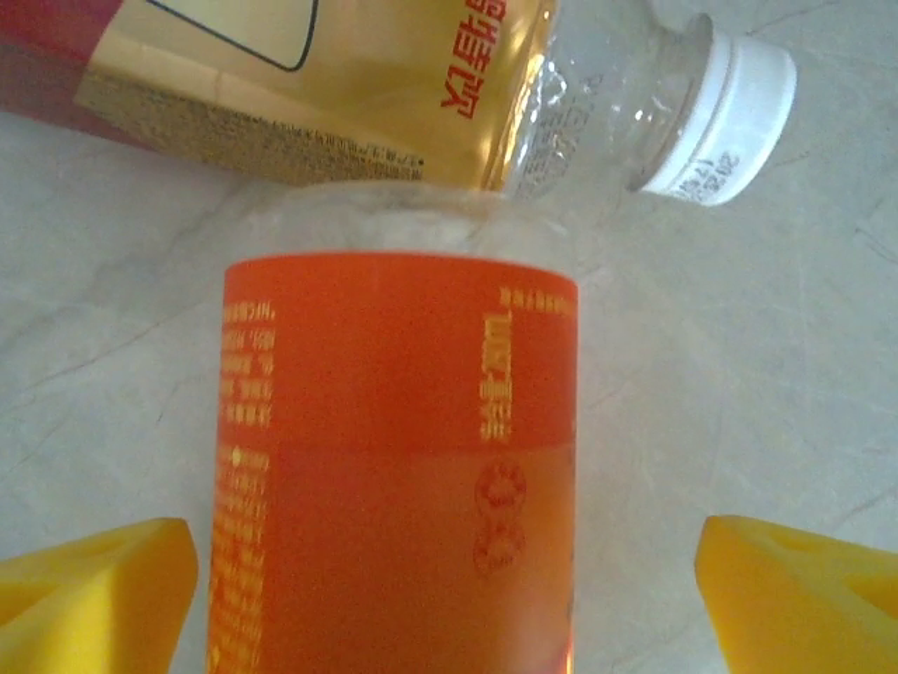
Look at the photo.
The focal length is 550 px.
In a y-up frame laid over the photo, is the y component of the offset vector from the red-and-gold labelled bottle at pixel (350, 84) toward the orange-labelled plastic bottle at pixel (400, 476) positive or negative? negative
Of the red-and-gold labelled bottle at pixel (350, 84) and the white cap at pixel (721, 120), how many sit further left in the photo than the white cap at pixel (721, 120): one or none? one
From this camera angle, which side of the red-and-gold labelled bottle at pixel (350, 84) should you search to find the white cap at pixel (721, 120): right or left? right
